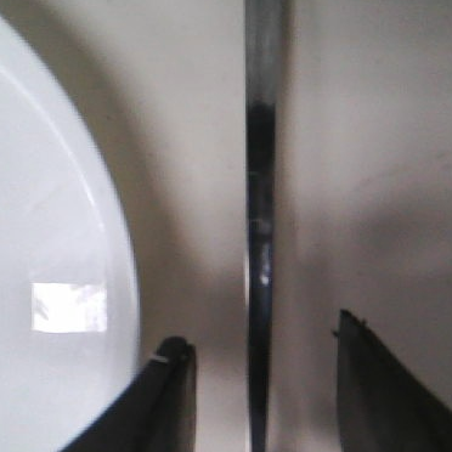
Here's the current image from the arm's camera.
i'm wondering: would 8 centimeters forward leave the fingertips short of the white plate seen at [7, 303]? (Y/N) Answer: N.
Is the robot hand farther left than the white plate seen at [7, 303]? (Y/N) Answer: N.
